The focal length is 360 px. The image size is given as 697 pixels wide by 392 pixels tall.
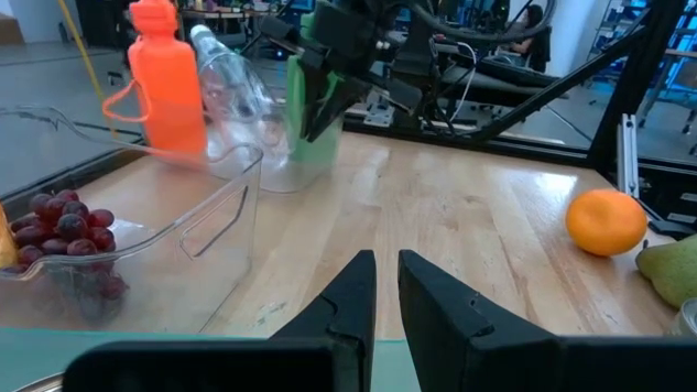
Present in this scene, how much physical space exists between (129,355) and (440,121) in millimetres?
737

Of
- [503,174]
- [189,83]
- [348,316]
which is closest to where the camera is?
[348,316]

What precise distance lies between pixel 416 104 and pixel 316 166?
17.9cm

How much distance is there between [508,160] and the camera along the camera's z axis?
649 millimetres

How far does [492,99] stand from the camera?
1009mm

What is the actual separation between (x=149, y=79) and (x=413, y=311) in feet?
1.428

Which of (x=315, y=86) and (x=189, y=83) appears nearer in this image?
(x=315, y=86)

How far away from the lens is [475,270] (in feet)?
1.138

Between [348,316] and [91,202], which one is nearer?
[348,316]

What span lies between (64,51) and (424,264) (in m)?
6.355

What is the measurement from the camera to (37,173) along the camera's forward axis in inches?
15.33

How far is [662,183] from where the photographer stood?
62.7cm

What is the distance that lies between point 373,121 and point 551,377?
27.46 inches

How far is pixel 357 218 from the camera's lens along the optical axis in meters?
0.415

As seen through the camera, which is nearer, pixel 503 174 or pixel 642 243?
pixel 642 243

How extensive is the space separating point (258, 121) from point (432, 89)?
0.380 meters

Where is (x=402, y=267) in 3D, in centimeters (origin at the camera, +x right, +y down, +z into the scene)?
(1.5, 1.9, 9.7)

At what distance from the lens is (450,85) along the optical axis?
39.43 inches

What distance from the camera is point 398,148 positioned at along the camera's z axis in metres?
0.648

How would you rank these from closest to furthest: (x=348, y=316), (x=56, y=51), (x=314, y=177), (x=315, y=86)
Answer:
(x=348, y=316) → (x=315, y=86) → (x=314, y=177) → (x=56, y=51)

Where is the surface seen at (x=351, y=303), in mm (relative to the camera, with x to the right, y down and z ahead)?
(1, 21, 71)

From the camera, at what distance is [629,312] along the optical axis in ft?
1.031

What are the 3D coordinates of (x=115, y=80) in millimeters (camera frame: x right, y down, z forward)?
(-2519, -1242, 3850)
